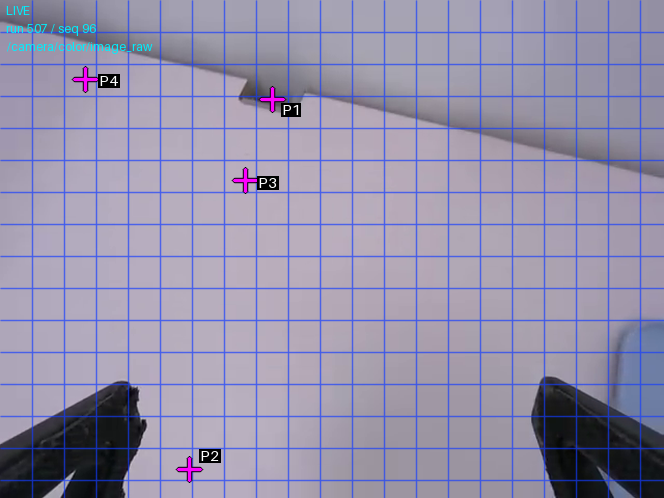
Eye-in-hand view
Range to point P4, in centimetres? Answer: 44.5 cm
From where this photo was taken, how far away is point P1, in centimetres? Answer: 43.6 cm
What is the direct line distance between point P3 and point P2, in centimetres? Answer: 24.9 cm
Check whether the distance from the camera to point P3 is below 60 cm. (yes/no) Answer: yes
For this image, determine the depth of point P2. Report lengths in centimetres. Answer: 29.9 cm
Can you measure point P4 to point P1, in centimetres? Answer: 21.0 cm
